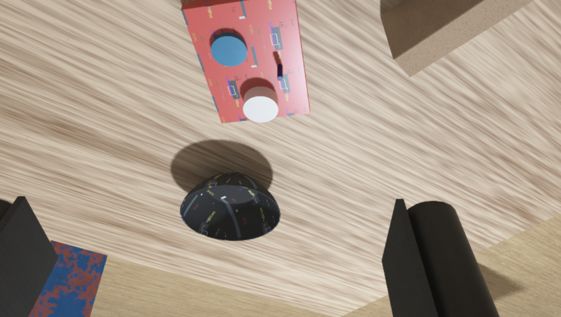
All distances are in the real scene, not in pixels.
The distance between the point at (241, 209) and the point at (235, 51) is 0.300 meters.
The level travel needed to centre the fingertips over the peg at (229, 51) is 0.170 meters.
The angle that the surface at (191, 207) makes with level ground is 57 degrees.
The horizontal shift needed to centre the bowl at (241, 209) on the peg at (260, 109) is 0.191 meters.
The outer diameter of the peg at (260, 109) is 0.040 meters.
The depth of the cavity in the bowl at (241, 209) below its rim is 0.047 meters.
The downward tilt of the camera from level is 41 degrees.
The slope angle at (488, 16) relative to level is 0 degrees.
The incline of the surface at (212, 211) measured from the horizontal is 50 degrees.
